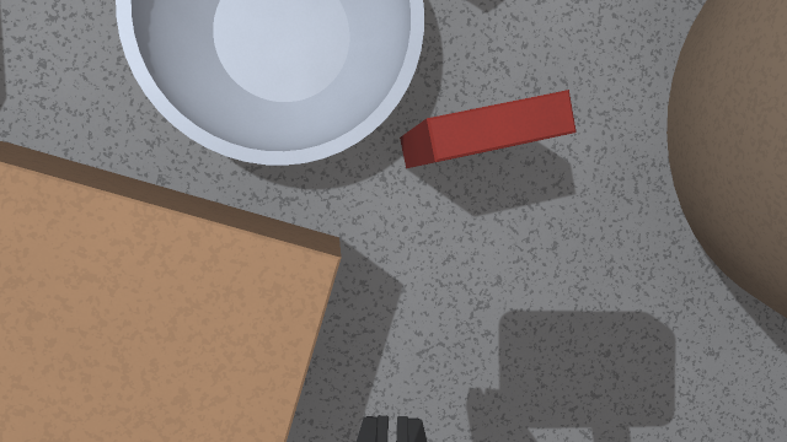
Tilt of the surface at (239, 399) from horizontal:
0°
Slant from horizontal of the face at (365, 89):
45°
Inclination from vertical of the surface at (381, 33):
46°
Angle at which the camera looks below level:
82°
